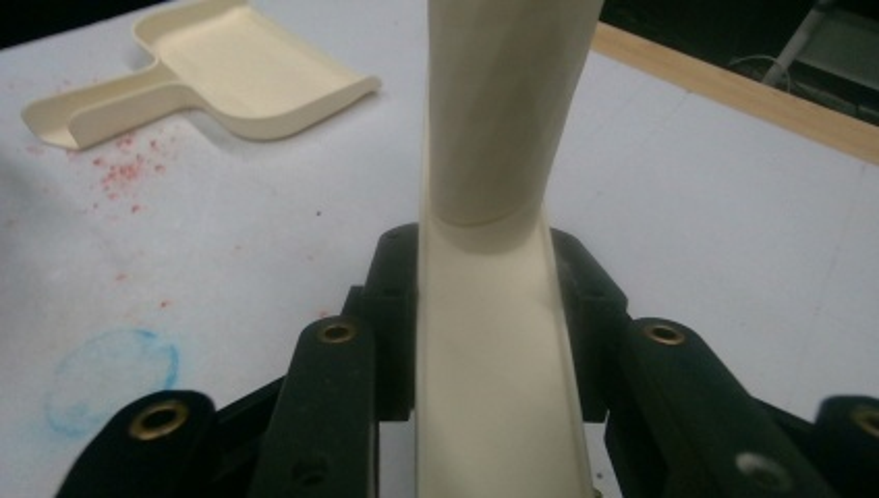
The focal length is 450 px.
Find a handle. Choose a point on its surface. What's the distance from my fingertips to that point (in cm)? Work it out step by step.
Where the fingertips would meet: at (474, 275), depth: about 11.2 cm
Handle: at (86, 115), depth: about 25.3 cm
Forward = object depth - fingertip depth = 25.3 - 11.2 = 14.1 cm
Right of the fingertips: about -20.9 cm
Down from the fingertips: about -8.2 cm
Distance = sqrt(forward^2 + right^2 + down^2) = sqrt(14.1^2 + (-20.9)^2 + (-8.2)^2) = 26.5 cm
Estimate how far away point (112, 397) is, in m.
0.18
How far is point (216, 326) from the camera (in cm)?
19.9
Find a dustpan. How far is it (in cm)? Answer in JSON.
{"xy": [237, 69], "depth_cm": 32.4}
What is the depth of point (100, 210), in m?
0.24
